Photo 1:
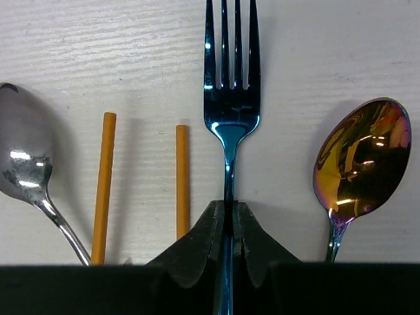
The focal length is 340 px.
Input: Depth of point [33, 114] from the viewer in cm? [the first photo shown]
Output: about 14.8 cm
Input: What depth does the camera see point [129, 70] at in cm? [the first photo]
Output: about 14.8 cm
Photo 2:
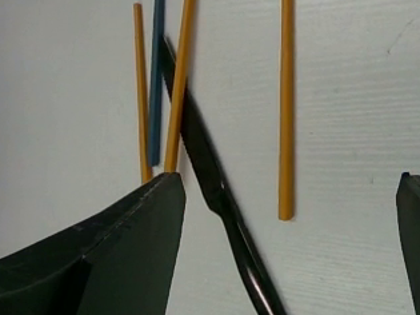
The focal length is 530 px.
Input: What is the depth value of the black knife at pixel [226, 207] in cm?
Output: about 33.1 cm
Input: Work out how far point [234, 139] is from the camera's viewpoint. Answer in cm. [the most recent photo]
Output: about 32.5 cm
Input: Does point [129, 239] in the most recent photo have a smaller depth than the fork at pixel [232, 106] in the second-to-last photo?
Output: yes
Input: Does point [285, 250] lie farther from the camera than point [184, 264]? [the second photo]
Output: no
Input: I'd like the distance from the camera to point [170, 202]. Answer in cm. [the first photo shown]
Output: about 15.4 cm
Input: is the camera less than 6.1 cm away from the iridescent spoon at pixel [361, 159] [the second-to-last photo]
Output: no
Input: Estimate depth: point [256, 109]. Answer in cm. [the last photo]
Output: about 31.1 cm
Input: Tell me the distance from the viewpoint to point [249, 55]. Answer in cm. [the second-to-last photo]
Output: about 13.7 cm
